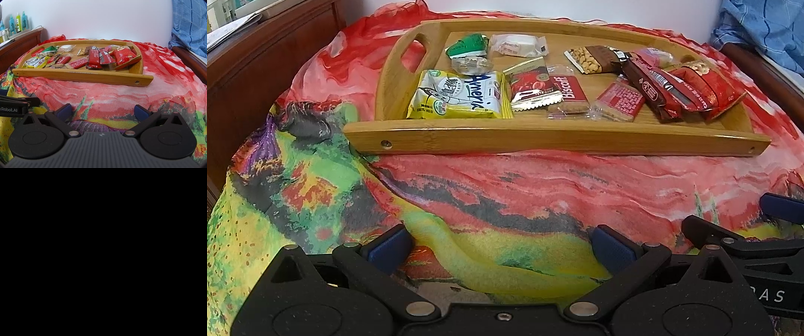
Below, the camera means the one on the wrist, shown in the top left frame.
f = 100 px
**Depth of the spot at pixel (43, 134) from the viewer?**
0.048 m.

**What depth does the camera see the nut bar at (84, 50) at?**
0.286 m.

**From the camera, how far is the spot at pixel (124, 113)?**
0.143 m.

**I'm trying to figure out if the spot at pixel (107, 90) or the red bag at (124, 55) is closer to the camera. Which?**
The spot at pixel (107, 90).

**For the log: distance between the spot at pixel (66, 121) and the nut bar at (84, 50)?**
0.221 m.

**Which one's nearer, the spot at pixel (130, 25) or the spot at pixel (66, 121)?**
The spot at pixel (66, 121).

